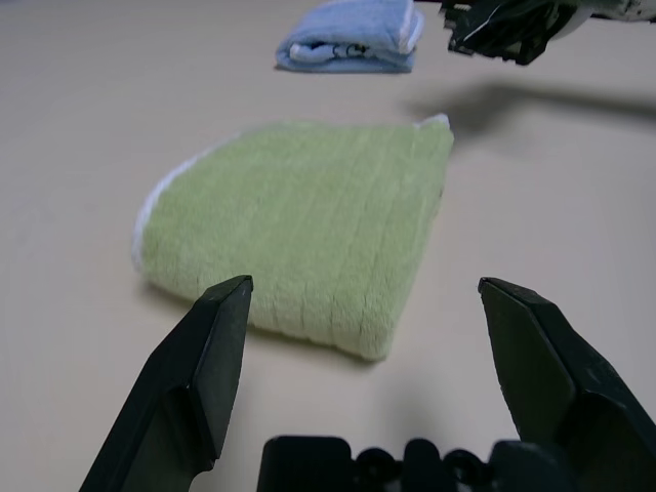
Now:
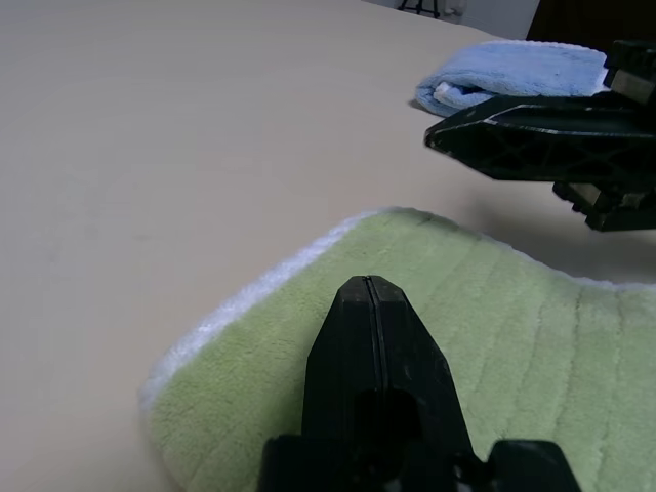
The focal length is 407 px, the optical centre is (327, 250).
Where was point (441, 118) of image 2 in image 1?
[301, 74]
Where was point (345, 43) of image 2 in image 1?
[204, 30]
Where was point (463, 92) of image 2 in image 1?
[312, 48]
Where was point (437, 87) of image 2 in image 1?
[290, 49]
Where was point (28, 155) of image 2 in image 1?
out of view
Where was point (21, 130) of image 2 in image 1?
out of view
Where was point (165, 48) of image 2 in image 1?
[32, 69]
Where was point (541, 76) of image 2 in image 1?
[365, 22]
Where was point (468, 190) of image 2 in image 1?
[332, 120]
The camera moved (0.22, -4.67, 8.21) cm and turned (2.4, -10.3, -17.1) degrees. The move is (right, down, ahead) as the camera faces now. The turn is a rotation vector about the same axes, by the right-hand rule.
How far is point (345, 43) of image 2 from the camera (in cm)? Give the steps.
In image 1: (204, 30)
Lens distortion: small
Corrected for the turn = (204, 30) rotated by (-2.4, 10.3, 17.1) degrees = (345, 41)
Shift in y = 41 - 43 = -2 px, too small to triangulate
Estimated depth: about 57.2 cm
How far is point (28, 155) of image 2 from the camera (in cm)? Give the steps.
In image 1: out of view, so can't triangulate
Estimated depth: about 29.3 cm
